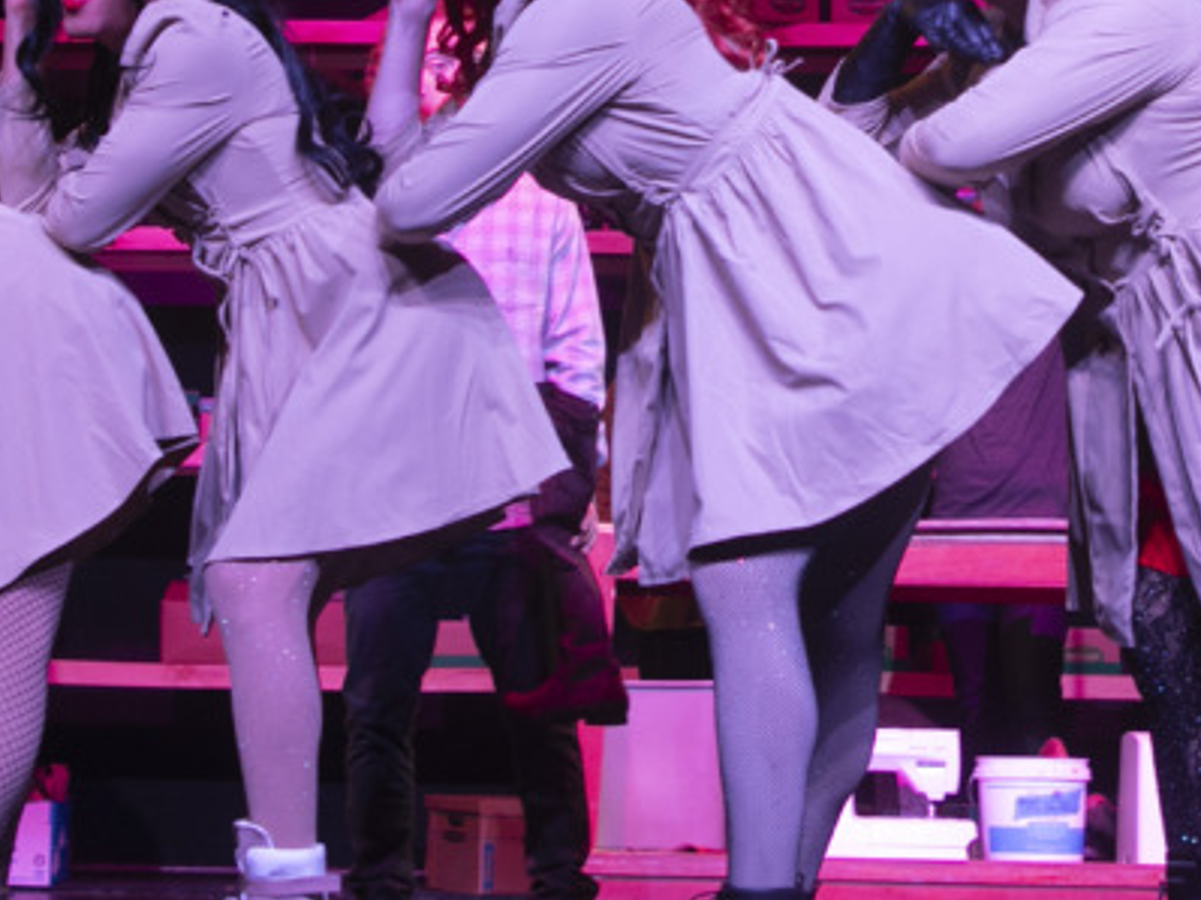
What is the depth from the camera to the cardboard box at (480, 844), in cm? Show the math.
Opposite edges: (420, 868), (527, 868)
True size across the view ~ 23.4 cm
Apparent size = 527 - 420 = 107 px
Focal length ~ 2600 px
Distance from the camera = focal length * true size / apparent size = 2600 * 23.4 / 107 = 568.6 cm
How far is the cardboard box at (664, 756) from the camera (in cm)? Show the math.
Opposite edges: (657, 681), (657, 851)
True size across the view ~ 32.9 cm
Apparent size = 851 - 681 = 170 px
Distance from the camera = focal length * true size / apparent size = 2600 * 32.9 / 170 = 503.2 cm
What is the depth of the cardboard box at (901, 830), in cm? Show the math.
Opposite edges: (835, 829), (977, 832)
True size across the view ~ 25.7 cm
Apparent size = sqrt((977 - 835)**2 + (832 - 829)**2) = 142 px
Distance from the camera = focal length * true size / apparent size = 2600 * 25.7 / 142 = 470.6 cm
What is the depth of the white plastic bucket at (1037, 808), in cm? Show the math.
Opposite edges: (971, 781), (1088, 781)
True size across the view ~ 21.1 cm
Apparent size = 1088 - 971 = 117 px
Distance from the camera = focal length * true size / apparent size = 2600 * 21.1 / 117 = 468.9 cm
